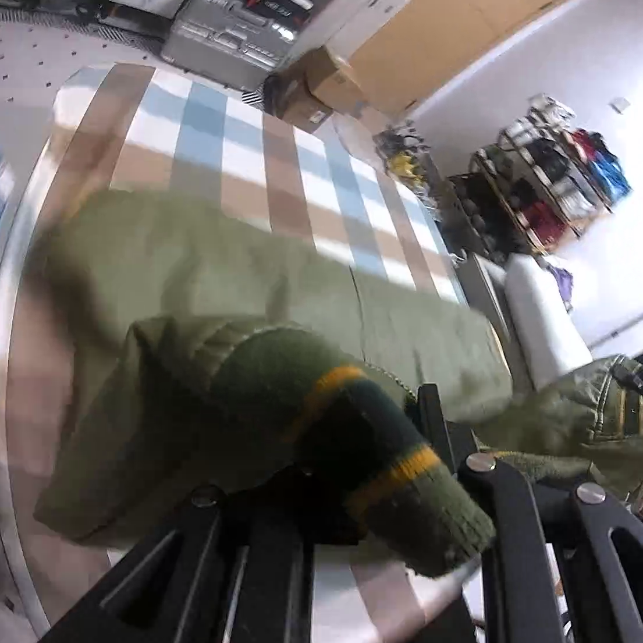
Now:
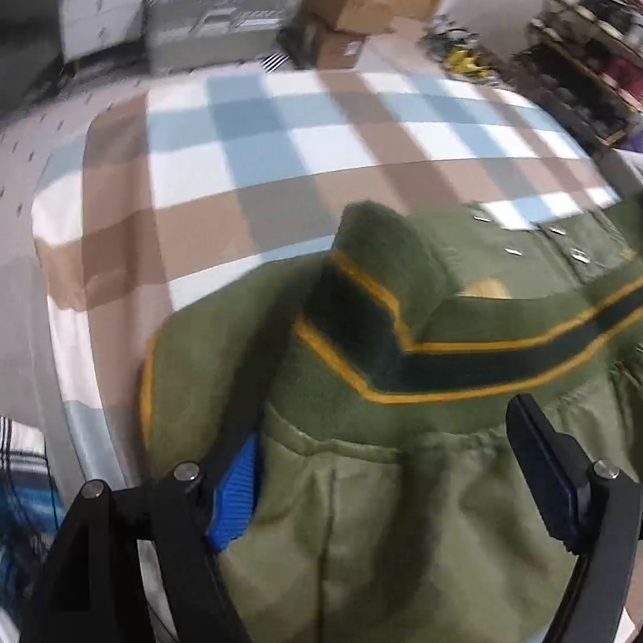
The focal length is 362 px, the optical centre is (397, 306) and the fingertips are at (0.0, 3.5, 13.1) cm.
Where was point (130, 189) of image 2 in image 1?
[117, 120]
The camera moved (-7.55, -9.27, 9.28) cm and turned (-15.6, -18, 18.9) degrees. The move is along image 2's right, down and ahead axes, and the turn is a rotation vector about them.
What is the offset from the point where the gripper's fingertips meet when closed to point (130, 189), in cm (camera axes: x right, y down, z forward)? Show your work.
In image 1: (117, 120)
Lens distortion: noticeable, but triangulation still works here
Without the rotation = (117, 120) rotated by (15.6, 18, -18.9) degrees = (187, 115)
Disparity in y = 115 - 189 = -74 px
Pixels from centre = 115 - 306 = -191 px
Depth = (focal length × move down - pixels from centre × move ahead) / disparity = (362 × (-9.27) - (-191) × 9.28) / (-74) = (-3355.74 - (-1772.48)) / (-74) = -1583.26 / (-74) = 21.4 cm
Right of the camera ≈ -20.9 cm
Down from the camera ≈ -9.2 cm
From the fingertips = (right, down, depth) - fingertips = (-20.9, -9.2, 21.4) - (0.0, 3.5, 13.1) = (-20.9, -12.7, 8.3) cm
Is that point where the fingertips would close? no
